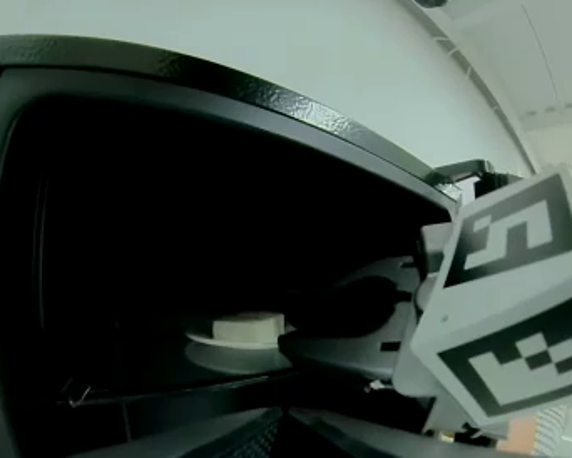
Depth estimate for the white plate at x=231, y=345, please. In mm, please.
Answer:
220 millimeters
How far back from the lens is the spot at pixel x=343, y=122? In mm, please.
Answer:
157 millimeters
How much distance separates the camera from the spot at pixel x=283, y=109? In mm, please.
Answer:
135 millimeters
